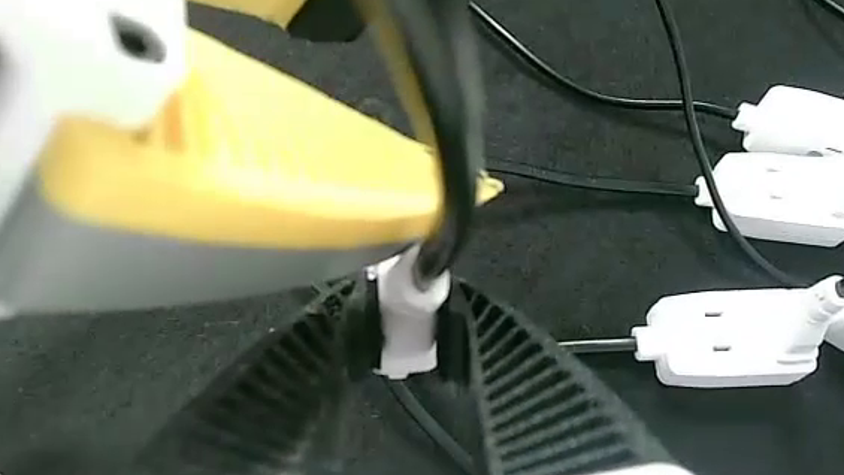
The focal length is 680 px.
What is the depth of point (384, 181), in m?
0.086
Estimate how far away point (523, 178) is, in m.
0.269
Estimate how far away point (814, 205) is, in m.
0.250
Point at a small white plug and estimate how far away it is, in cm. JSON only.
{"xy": [711, 339], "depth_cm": 22.7}
